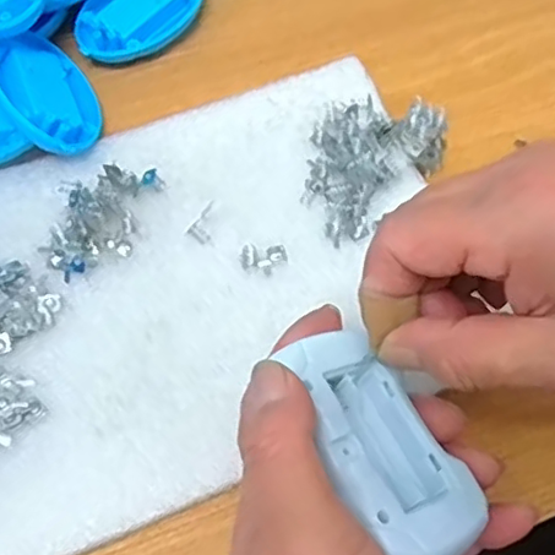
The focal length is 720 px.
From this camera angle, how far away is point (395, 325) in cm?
23.4

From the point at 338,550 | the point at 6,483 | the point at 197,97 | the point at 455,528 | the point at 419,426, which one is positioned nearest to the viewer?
the point at 338,550

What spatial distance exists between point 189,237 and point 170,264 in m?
0.015

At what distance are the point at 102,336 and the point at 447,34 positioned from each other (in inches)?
10.28

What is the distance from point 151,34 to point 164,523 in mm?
257

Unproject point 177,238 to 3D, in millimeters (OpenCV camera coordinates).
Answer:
(-47, -18, 338)

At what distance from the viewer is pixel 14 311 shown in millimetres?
319

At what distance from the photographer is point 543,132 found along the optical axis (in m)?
0.373

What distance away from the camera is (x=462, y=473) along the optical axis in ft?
0.773

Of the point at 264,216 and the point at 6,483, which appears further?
the point at 264,216

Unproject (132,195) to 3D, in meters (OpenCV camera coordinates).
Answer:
(-0.069, -0.039, 0.346)

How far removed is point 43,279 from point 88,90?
0.382 ft

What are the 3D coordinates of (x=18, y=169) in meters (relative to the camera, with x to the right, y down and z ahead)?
(-0.128, -0.053, 0.361)

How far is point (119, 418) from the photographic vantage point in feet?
0.971

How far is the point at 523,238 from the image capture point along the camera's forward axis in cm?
19.1

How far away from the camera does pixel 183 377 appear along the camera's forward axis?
0.303 meters

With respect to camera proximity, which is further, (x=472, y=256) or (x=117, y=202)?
(x=117, y=202)

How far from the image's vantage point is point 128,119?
1.261 feet

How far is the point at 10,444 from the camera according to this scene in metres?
0.292

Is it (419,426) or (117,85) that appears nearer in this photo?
(419,426)

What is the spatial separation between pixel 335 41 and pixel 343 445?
26.3cm

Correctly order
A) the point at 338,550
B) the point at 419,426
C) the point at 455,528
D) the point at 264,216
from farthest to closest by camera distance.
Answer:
the point at 264,216 → the point at 419,426 → the point at 455,528 → the point at 338,550

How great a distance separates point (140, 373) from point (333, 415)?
0.106 meters
